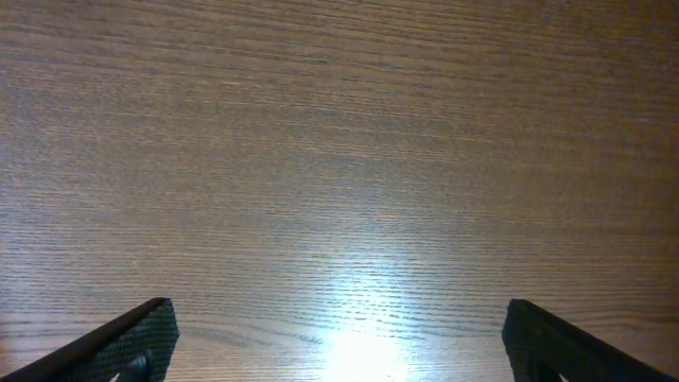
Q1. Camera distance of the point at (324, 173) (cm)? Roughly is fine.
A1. approx. 20 cm

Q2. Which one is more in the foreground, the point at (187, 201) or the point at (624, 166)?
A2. the point at (187, 201)

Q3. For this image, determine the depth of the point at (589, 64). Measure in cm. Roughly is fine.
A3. approx. 21 cm

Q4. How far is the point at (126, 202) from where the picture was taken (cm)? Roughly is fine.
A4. approx. 19 cm

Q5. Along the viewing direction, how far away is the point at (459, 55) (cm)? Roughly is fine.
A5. approx. 20 cm

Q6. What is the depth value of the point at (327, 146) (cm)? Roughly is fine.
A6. approx. 20 cm

